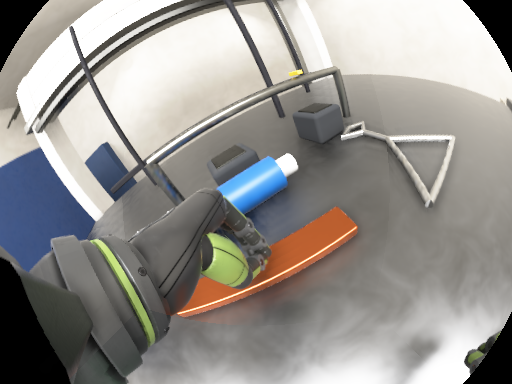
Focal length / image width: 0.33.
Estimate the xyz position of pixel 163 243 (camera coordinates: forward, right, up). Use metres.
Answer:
(0.068, -0.043, -0.024)

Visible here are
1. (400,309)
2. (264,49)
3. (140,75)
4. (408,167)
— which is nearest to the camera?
(400,309)

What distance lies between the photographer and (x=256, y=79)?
3083 mm

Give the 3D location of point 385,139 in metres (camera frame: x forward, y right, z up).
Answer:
(0.289, 0.287, 0.116)

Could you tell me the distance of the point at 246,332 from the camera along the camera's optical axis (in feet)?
0.506

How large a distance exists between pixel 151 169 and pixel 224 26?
3.870 meters

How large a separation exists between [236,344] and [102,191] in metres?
1.586

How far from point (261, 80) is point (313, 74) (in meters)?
3.483

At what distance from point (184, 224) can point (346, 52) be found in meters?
3.817

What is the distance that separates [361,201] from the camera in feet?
0.750

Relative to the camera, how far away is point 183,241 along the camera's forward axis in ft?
0.253

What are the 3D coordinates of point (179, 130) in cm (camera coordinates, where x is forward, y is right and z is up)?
(295.0, -149.6, 120.2)

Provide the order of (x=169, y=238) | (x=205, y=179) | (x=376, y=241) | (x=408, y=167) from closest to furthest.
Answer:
1. (x=169, y=238)
2. (x=376, y=241)
3. (x=408, y=167)
4. (x=205, y=179)

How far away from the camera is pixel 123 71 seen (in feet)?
6.258

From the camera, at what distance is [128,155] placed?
8.771 feet

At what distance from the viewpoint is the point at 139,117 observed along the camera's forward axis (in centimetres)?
248.1

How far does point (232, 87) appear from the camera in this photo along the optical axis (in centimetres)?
298.3

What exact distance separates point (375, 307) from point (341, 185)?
20.4 centimetres

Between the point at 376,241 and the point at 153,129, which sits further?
the point at 153,129

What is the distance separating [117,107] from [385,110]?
376.8cm

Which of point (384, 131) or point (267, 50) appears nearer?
point (384, 131)

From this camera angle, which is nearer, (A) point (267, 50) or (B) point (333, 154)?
(B) point (333, 154)

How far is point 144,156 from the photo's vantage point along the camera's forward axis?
111.89 inches
